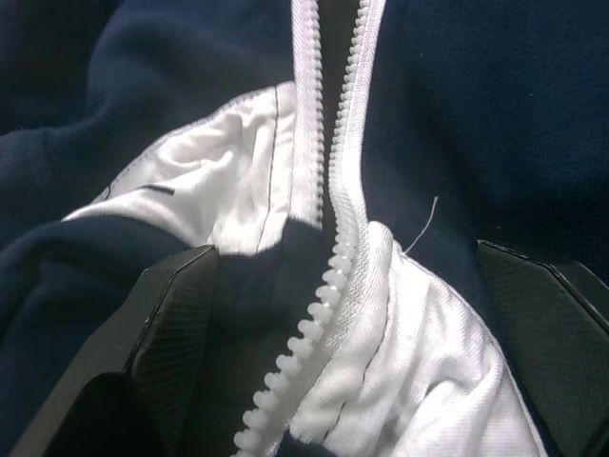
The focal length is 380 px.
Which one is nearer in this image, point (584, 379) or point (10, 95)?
point (584, 379)

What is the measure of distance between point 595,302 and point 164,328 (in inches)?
3.05

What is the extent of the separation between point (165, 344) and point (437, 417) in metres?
0.055

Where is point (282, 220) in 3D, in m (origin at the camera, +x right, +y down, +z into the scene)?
(-0.006, -0.003, 0.103)

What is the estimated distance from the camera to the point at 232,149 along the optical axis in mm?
115

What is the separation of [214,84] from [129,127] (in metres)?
0.029

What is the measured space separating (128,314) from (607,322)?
3.23 inches

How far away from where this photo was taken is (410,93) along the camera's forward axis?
11.2 centimetres

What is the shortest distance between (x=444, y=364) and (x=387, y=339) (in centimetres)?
1.3

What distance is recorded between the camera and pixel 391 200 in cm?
10.3

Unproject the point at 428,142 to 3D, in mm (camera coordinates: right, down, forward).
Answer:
(36, -26, 109)

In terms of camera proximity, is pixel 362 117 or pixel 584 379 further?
pixel 362 117

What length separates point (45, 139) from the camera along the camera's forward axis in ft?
0.348

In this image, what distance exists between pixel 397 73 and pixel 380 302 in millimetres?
70

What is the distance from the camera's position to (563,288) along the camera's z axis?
0.236 feet

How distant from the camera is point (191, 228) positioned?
10.5 centimetres

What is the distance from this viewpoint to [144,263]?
0.095 metres

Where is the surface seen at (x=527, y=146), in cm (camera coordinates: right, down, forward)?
(5.8, -2.2, 9.7)

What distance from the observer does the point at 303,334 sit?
3.24 inches

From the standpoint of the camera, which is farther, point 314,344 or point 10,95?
point 10,95

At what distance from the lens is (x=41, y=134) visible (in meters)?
0.107
